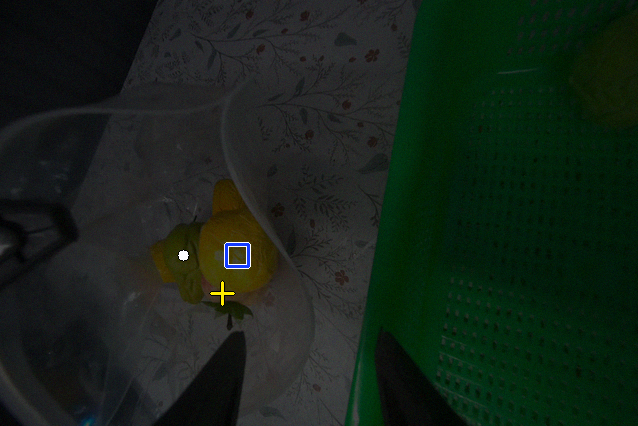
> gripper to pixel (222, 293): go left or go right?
Going by the photo, left.
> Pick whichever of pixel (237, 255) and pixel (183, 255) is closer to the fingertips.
It's pixel (237, 255).
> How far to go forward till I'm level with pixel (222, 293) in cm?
8.0 centimeters more.
